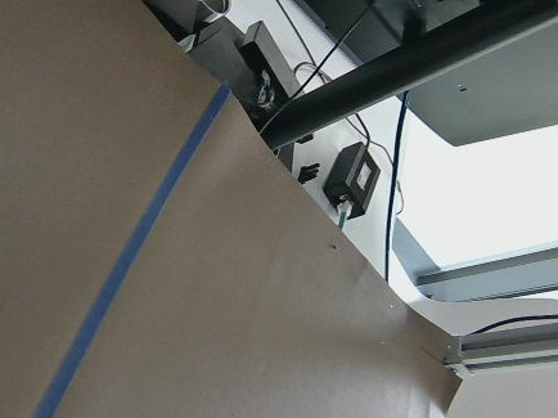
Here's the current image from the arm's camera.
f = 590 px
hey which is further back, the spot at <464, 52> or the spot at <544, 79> The spot at <544, 79>.
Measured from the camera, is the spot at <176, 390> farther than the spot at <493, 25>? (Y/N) N.
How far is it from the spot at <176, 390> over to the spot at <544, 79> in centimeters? ~49.2 cm.
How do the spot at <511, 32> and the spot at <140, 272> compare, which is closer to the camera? The spot at <140, 272>.
